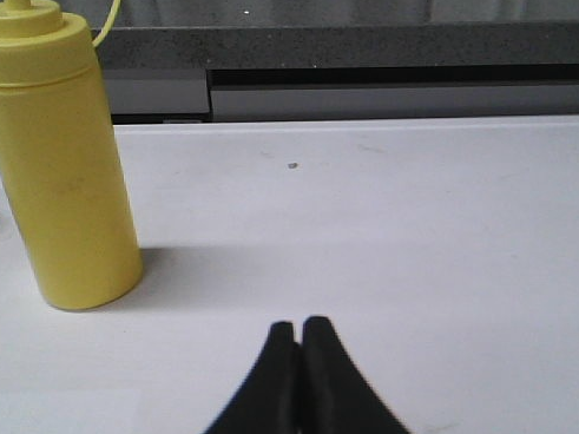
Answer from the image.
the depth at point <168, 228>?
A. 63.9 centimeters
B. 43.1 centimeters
B. 43.1 centimeters

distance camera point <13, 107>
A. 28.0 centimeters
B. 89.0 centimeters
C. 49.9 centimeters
A. 28.0 centimeters

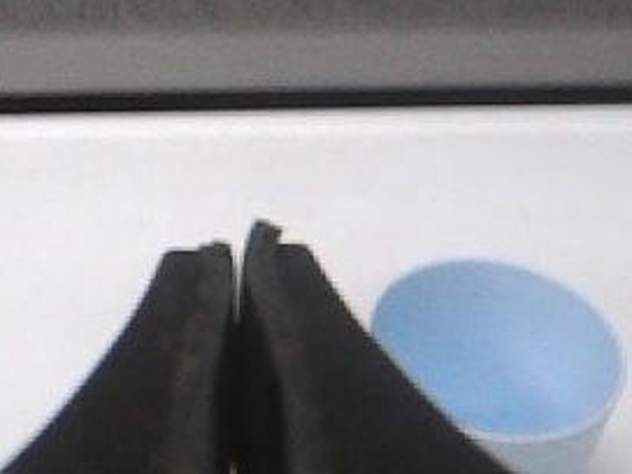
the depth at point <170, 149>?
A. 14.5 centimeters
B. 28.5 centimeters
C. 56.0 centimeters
C. 56.0 centimeters

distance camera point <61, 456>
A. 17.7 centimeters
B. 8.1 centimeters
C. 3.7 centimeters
B. 8.1 centimeters

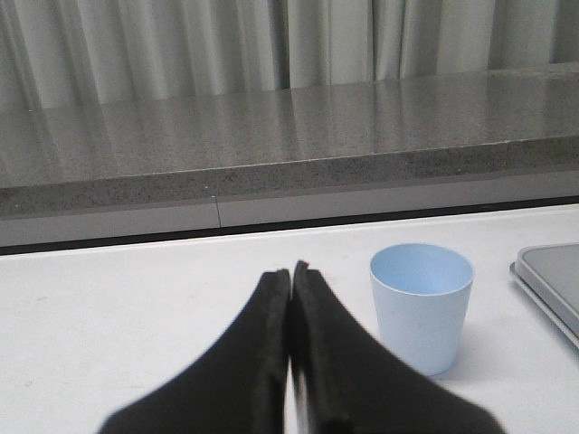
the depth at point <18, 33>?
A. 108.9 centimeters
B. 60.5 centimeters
A. 108.9 centimeters

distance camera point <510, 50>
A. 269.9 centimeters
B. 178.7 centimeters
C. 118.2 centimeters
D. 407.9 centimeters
C. 118.2 centimeters

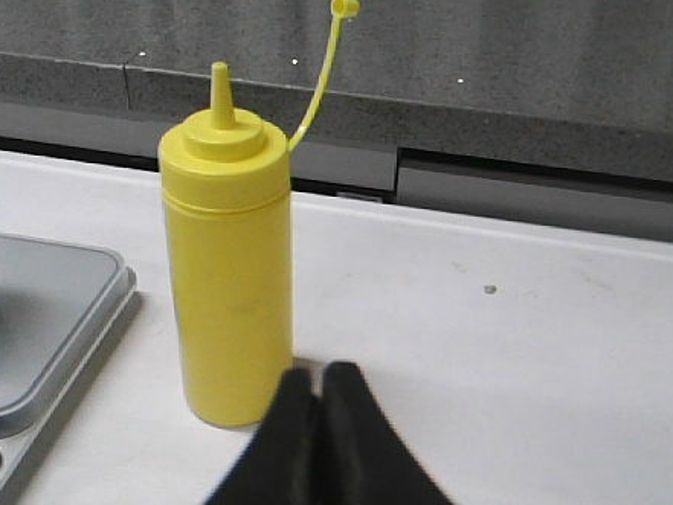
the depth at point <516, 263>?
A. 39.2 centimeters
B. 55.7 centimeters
B. 55.7 centimeters

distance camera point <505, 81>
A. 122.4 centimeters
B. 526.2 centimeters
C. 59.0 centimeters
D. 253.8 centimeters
C. 59.0 centimeters

